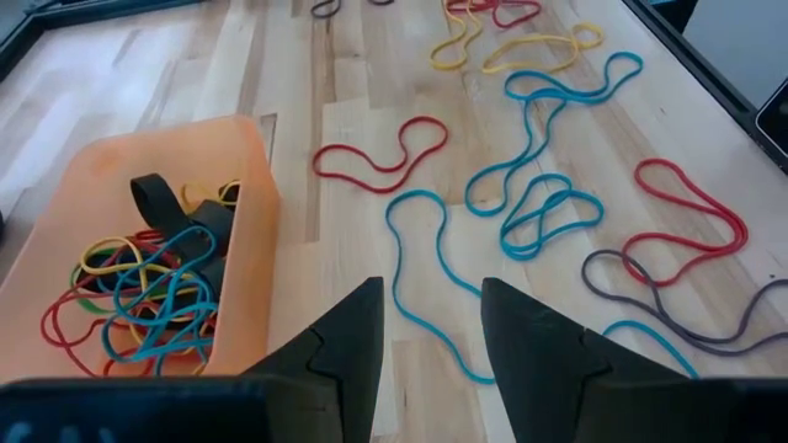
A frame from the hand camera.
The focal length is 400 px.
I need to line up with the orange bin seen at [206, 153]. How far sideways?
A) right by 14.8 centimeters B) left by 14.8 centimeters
B
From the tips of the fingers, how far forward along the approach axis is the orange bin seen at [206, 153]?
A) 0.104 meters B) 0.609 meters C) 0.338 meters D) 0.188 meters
D
